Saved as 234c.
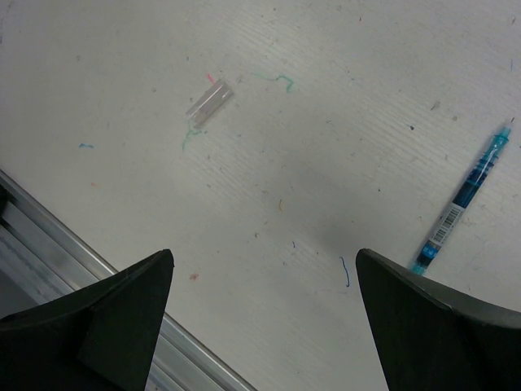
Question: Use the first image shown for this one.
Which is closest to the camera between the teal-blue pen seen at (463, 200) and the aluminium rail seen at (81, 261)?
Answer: The teal-blue pen

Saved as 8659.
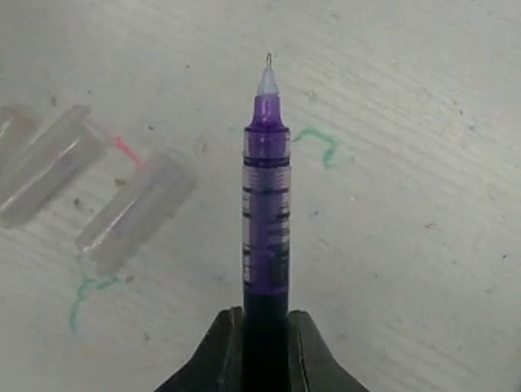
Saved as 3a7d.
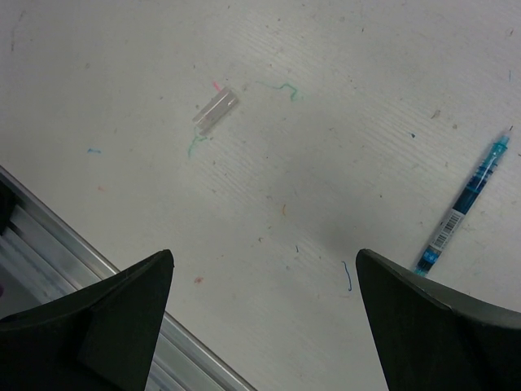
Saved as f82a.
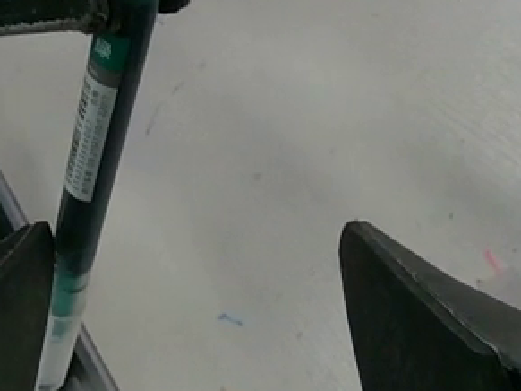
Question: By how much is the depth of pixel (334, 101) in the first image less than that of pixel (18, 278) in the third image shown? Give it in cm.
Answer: 11.2 centimeters

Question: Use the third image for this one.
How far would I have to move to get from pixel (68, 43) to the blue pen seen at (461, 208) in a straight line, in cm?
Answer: 36.7 centimeters

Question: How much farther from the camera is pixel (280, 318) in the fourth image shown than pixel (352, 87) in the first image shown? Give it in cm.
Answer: 14.3 centimeters

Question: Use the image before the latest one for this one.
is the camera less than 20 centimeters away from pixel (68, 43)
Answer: No

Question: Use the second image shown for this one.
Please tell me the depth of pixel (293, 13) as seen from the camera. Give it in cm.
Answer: 19.4 centimeters

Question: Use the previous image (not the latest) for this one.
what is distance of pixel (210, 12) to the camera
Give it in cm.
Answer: 25.9 centimeters

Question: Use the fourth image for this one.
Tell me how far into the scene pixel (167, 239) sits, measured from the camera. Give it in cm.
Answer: 42.8 centimeters

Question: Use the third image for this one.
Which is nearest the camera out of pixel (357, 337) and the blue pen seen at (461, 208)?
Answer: The blue pen seen at (461, 208)

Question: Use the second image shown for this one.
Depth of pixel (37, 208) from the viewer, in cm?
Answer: 19.8 centimeters

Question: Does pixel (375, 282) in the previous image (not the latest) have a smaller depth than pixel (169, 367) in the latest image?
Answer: Yes

